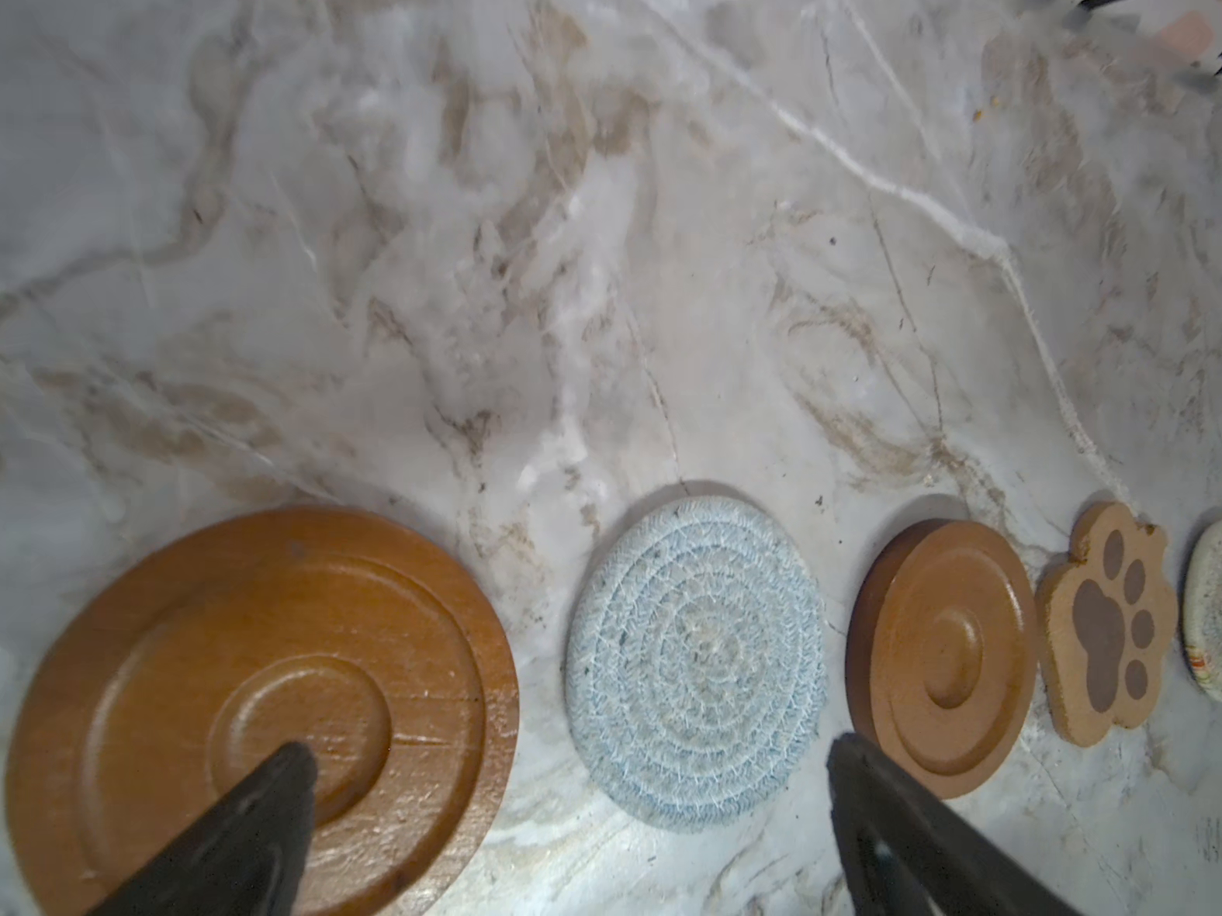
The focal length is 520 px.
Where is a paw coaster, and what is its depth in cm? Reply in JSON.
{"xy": [1107, 597], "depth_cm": 27.5}
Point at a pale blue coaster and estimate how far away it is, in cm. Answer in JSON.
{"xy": [694, 642], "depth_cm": 17.6}
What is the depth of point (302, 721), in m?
0.135
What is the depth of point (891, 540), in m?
0.221
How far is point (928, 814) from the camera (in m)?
0.072
